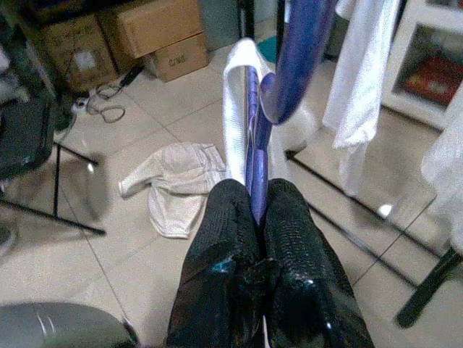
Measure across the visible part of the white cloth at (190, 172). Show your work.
Real size ≈ 38.2 cm
Opposite edges: (150, 213), (215, 147)
Size in the image = √((215 − 150)² + (213 − 147)²) = 93 px
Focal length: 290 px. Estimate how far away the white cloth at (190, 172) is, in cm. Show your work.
Depth = focal length × real size ÷ size in the image = 290 × 38.2 ÷ 93 = 119.1 cm
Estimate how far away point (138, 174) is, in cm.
115.7
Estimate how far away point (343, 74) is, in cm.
77.6
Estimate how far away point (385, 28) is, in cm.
52.0
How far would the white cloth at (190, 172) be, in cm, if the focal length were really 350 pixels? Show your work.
Depth = focal length × real size ÷ size in the image = 350 × 38.2 ÷ 93 = 143.8 cm
